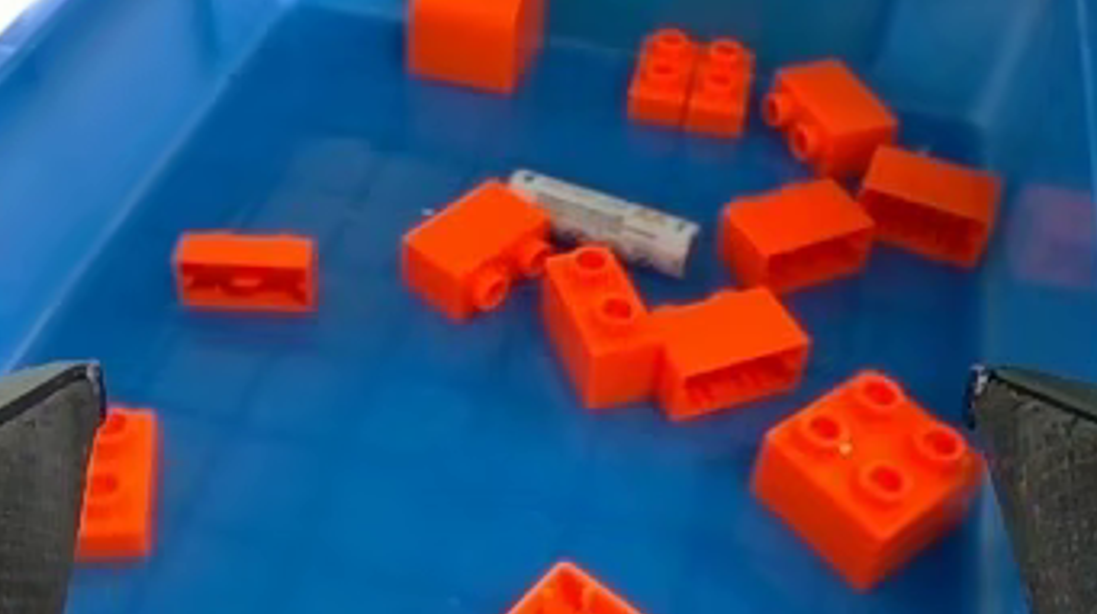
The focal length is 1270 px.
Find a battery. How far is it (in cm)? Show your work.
Pixel: (612, 213)
Opposite edges: (527, 197), (688, 251)
Size in pixels = √((688 − 527)² + (251 − 197)²) = 170 px
Real size ≈ 3.9 cm
Distance = focal length × real size / size in pixels = 1270 × 3.9 / 170 = 29.1 cm
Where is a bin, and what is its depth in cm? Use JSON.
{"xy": [532, 403], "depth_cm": 26.6}
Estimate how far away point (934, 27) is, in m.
0.328
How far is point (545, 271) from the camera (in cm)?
27.6
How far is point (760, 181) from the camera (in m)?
0.318
